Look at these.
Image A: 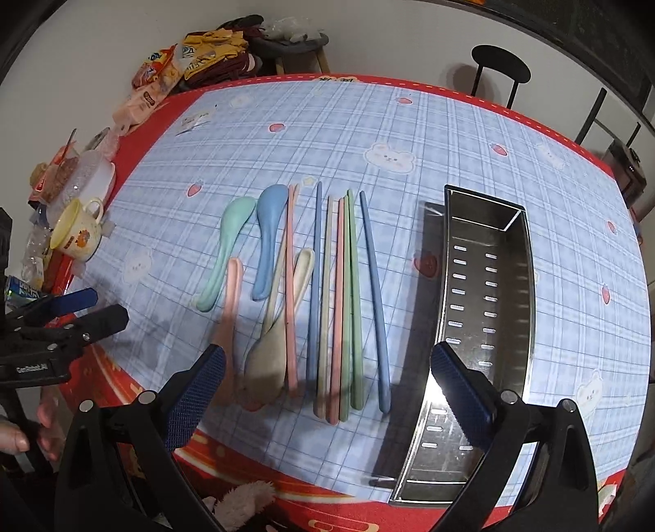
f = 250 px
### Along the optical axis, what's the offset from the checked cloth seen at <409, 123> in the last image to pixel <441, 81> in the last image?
~51.0 centimetres

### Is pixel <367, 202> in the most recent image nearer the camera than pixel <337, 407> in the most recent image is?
nope

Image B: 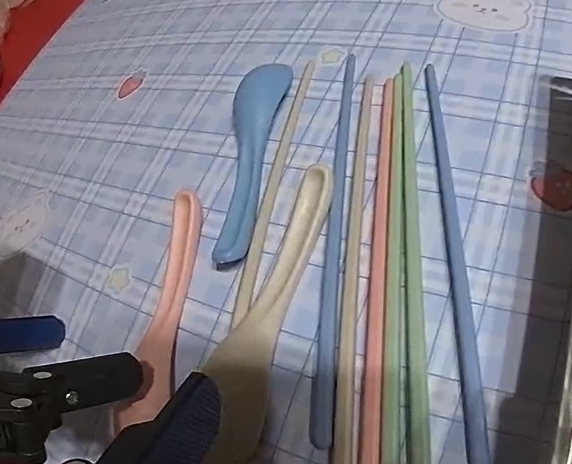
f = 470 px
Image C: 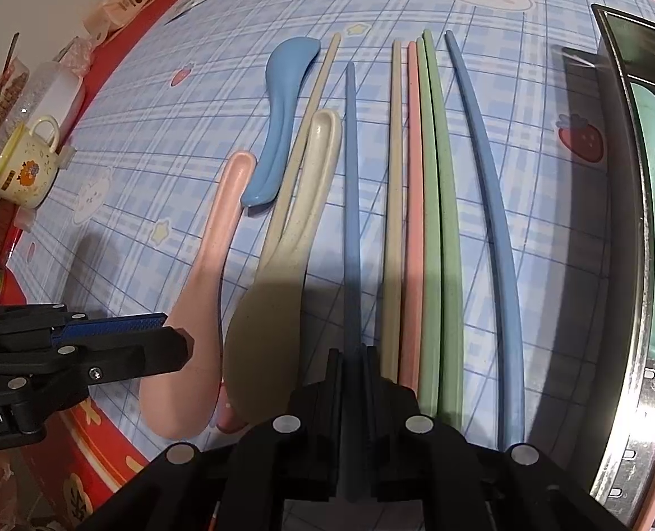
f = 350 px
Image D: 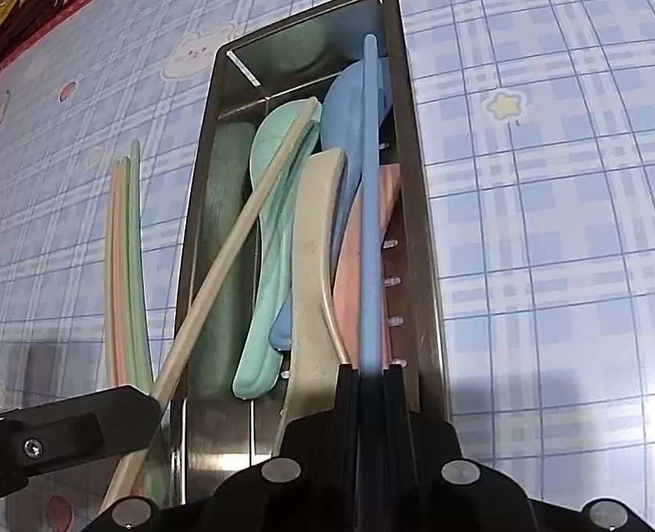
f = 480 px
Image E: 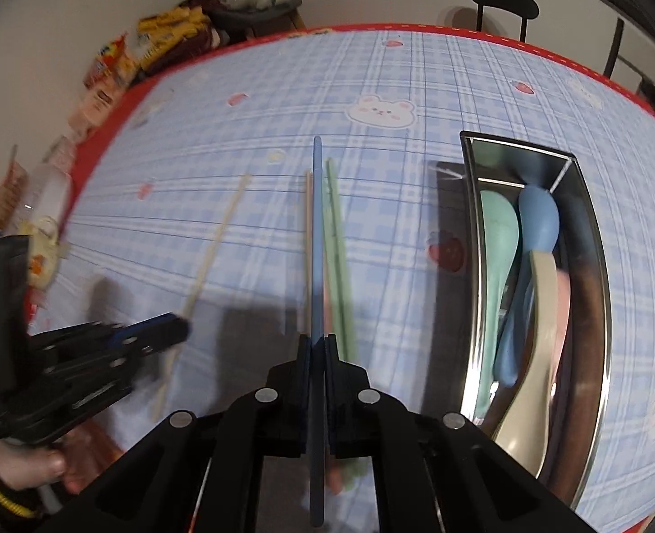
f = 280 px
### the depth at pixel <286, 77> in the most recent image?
~29.1 centimetres

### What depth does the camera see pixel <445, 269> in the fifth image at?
~16.6 centimetres

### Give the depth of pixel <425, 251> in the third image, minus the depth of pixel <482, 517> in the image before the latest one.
6.4 centimetres

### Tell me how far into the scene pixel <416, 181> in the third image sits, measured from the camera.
~14.2 centimetres

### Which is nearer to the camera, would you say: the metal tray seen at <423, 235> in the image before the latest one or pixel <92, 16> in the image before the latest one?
the metal tray seen at <423, 235> in the image before the latest one

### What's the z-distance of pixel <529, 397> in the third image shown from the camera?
~10.2 centimetres

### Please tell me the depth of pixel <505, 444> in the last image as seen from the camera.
~10.3 centimetres

